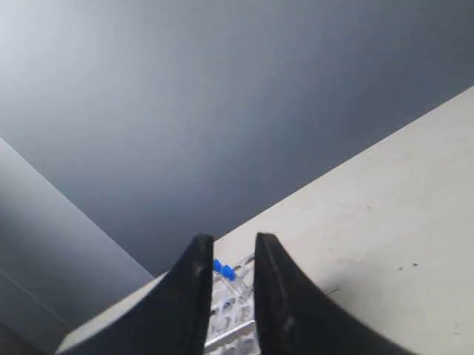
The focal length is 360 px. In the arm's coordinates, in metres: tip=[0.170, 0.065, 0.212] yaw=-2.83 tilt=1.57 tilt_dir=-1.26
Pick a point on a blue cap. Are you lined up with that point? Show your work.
Blue cap: pixel (224, 270)
Where the gripper would land if lowered straight down: below the image
Offset right in the image ≈ -0.138 m
Offset up in the image ≈ 0.257 m
Image right, in the arm's axes = (cos(yaw), sin(yaw)) = (cos(-2.83), sin(-2.83)) = (-0.952, -0.307)
Image up, in the arm's axes = (-sin(yaw), cos(yaw)) = (0.307, -0.952)
Move = offset right * image right + offset up * image up = -0.138 * (-0.952, -0.307) + 0.257 * (0.307, -0.952) = (0.210, -0.202) m
New position = tip + move = (0.170, 0.065) + (0.210, -0.202) = (0.380, -0.137) m
Length of the move = sqrt(0.210^2 + (-0.202)^2) = 0.291 m
Lined up (within 0.02 m)? 0.291 >= 0.02, so no
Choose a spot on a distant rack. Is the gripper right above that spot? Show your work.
Distant rack: pixel (235, 334)
Where the gripper would land if lowered straight down: below the image
Offset right in the image ≈ -0.141 m
Offset up in the image ≈ 0.179 m
Image right, in the arm's axes = (cos(yaw), sin(yaw)) = (cos(-2.83), sin(-2.83)) = (-0.952, -0.307)
Image up, in the arm's axes = (-sin(yaw), cos(yaw)) = (0.307, -0.952)
Move = offset right * image right + offset up * image up = -0.141 * (-0.952, -0.307) + 0.179 * (0.307, -0.952) = (0.189, -0.127) m
New position = tip + move = (0.170, 0.065) + (0.189, -0.127) = (0.359, -0.062) m
Length of the move = sqrt(0.189^2 + (-0.127)^2) = 0.228 m
Lined up (within 0.02 m)? 0.228 >= 0.02, so no
